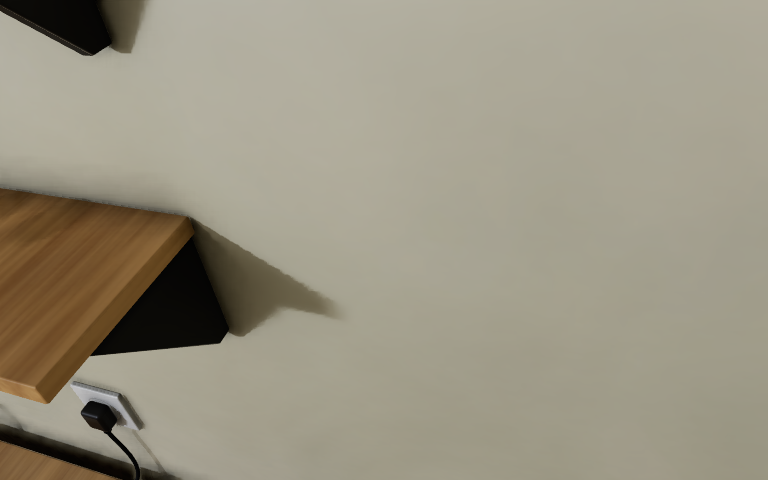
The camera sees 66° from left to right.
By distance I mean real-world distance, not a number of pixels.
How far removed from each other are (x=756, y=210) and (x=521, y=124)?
140 millimetres

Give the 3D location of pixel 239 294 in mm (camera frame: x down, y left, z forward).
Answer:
(51, 136, 553)

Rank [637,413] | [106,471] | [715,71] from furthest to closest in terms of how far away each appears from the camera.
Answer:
[106,471] > [637,413] > [715,71]

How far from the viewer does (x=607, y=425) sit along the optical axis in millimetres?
503

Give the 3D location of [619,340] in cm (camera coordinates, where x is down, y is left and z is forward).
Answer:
(7.4, -17.4, 43.3)

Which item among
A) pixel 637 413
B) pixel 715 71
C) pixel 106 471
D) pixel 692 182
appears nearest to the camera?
pixel 715 71

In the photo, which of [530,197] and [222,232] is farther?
[222,232]

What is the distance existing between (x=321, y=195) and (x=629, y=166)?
0.692 ft

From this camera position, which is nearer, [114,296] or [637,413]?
[114,296]

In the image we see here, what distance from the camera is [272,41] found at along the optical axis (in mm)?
362

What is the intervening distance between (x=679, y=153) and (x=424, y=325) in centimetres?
24.5

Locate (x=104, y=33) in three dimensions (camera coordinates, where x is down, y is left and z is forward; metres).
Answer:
(-0.139, 0.188, 0.394)

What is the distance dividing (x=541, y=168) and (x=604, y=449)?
30.4cm

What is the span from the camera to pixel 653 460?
515 millimetres

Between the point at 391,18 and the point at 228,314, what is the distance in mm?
359

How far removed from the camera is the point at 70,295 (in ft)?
1.435

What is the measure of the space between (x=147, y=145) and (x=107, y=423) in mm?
523

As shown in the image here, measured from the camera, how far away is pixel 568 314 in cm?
43.3

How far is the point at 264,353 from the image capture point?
1.997ft

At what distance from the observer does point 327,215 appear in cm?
44.6

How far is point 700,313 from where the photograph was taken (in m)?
0.393

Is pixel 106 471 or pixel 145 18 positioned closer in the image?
pixel 145 18

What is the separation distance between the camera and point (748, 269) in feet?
1.178
